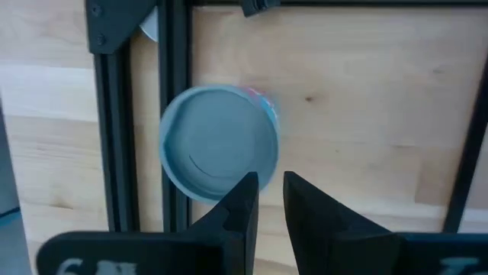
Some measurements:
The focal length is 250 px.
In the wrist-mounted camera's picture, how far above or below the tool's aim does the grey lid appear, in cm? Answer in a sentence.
It's 1.3 centimetres up.
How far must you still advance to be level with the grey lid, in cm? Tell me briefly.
Close to 2.8 centimetres.
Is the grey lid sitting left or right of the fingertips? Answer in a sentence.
The answer is left.
